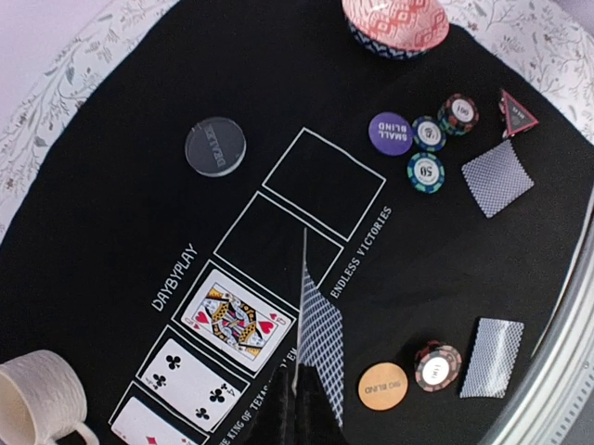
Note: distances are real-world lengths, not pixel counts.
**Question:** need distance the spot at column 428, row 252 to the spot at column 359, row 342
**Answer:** 10.6 cm

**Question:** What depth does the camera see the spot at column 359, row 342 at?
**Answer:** 27.0 cm or so.

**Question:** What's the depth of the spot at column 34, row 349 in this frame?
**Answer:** 26.3 cm.

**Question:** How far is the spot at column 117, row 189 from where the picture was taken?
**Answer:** 29.1 cm, roughly.

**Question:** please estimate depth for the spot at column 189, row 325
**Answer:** Roughly 27.1 cm from the viewpoint.

